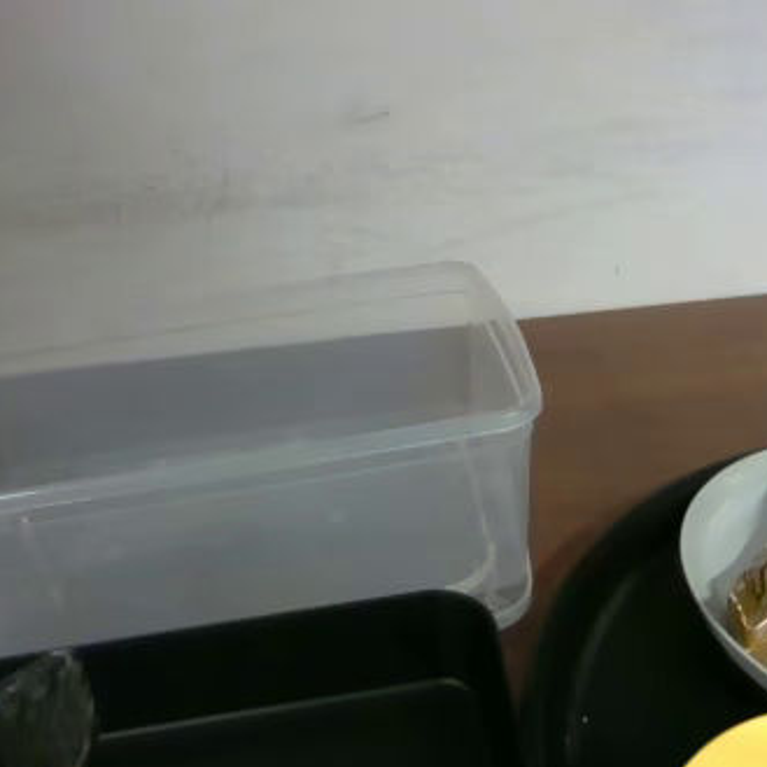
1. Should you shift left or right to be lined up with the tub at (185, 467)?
left
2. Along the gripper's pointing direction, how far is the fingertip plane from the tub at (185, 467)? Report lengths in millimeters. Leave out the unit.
173
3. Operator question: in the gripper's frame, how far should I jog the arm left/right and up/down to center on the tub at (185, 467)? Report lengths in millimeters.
103 left, 66 down
